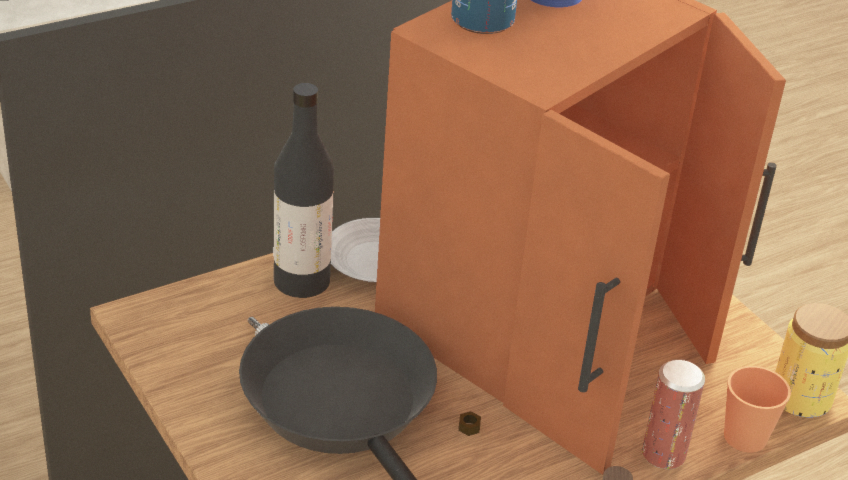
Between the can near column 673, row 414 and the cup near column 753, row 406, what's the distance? 0.1 metres
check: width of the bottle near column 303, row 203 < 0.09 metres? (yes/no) Yes
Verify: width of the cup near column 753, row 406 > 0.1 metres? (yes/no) No
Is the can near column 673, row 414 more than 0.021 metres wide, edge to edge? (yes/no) Yes
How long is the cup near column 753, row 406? 0.1 metres
